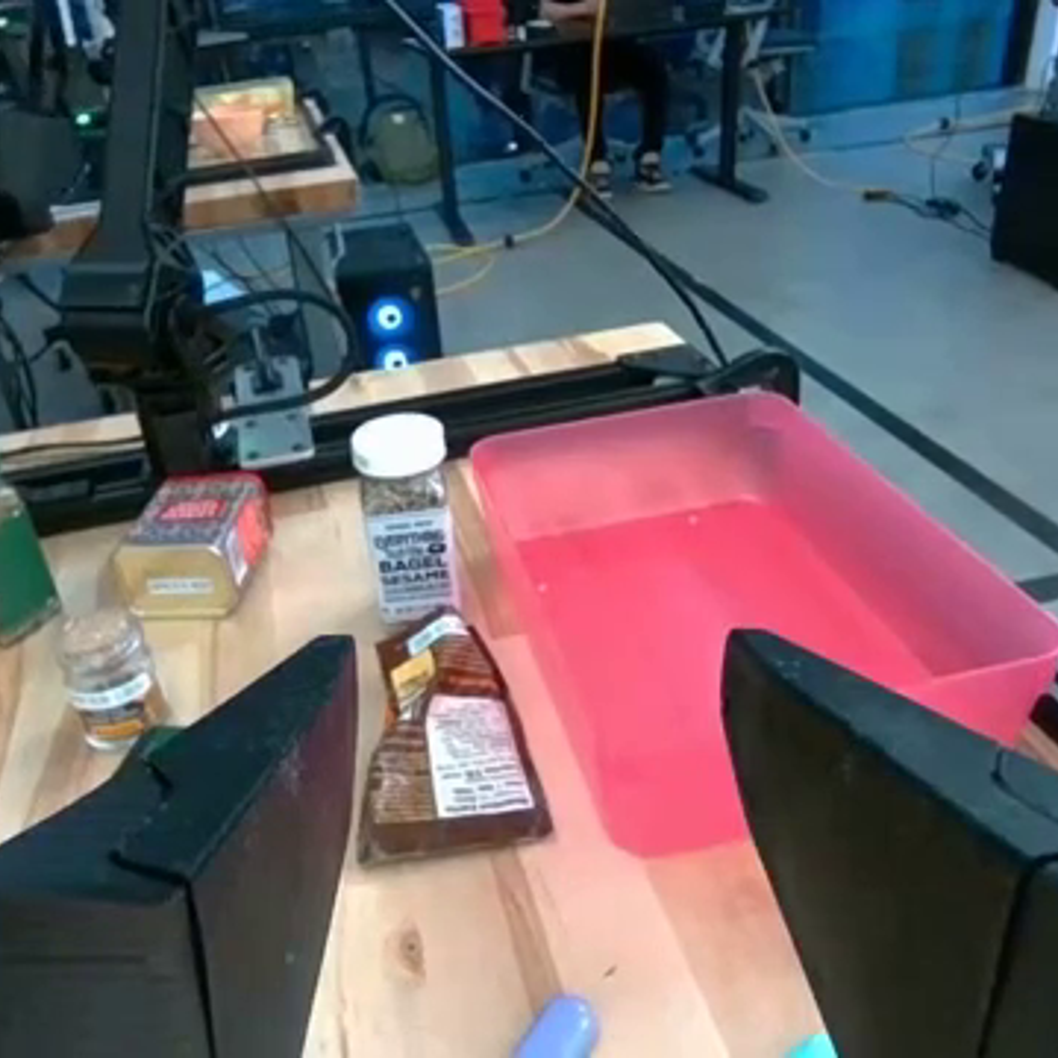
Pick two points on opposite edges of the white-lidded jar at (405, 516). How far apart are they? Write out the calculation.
Physical size ≈ 4.2 cm
Endpoints: (364, 524), (448, 508)
Size in pixels = √((448 - 364)² + (524 - 508)²) = 86 px
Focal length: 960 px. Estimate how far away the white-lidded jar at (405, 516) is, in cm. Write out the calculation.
Distance = focal length × physical size / size in pixels = 960 × 4.2 / 86 = 46.9 cm
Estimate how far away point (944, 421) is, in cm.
280.1
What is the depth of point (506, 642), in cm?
50.4
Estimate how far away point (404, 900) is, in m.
0.370
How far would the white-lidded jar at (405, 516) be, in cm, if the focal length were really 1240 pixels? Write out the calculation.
Distance = focal length × physical size / size in pixels = 1240 × 4.2 / 86 = 60.6 cm
